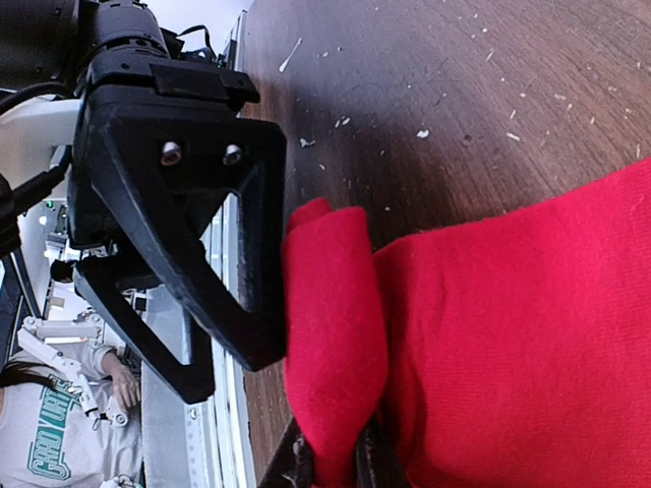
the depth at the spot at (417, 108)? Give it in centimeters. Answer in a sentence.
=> The z-distance from the camera to the spot at (417, 108) is 11.0 cm.
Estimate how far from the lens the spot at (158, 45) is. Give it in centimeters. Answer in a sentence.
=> The distance from the camera to the spot at (158, 45) is 12.8 cm.
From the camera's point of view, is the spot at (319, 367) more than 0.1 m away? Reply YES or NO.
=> NO
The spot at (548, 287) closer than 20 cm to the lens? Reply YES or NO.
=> YES
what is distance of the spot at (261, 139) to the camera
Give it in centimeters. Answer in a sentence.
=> Looking through the camera, the spot at (261, 139) is about 10.4 cm away.
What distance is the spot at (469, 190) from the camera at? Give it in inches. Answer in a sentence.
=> From the lens, the spot at (469, 190) is about 3.5 in away.
